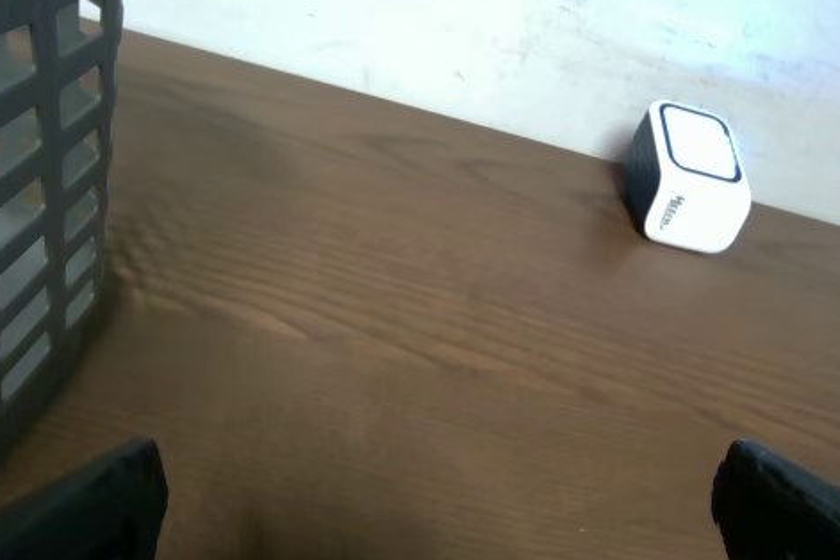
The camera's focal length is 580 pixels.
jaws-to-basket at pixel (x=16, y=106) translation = 106 mm left; 45 mm up; 78 mm forward
